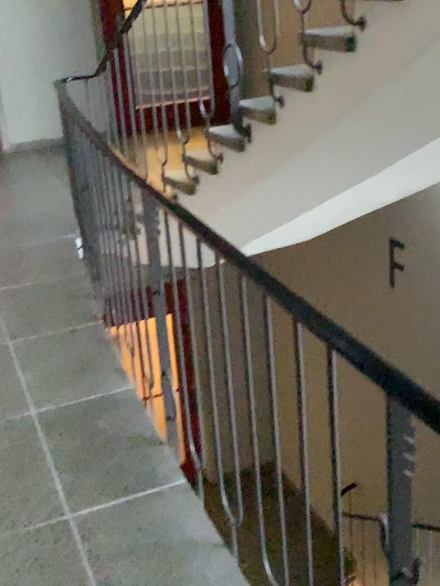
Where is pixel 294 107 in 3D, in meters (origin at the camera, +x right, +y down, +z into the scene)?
(0.27, -0.68, 3.10)

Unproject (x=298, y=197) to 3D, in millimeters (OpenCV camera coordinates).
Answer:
(334, -411, 3657)

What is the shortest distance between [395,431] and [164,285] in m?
1.26

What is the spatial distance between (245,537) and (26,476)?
907mm

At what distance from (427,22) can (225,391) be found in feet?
3.73

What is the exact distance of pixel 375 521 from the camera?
4.65ft

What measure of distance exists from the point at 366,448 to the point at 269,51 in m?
2.02

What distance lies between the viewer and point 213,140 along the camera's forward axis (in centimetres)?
374

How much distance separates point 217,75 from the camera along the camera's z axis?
3.52 m

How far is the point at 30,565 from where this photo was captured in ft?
7.97

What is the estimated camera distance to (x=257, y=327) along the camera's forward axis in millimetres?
1826

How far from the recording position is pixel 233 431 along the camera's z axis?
211 centimetres

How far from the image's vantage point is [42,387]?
341 cm

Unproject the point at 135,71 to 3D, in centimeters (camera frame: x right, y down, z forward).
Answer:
(-42, -110, 421)

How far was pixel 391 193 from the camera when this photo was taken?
3803mm

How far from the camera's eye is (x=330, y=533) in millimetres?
1483
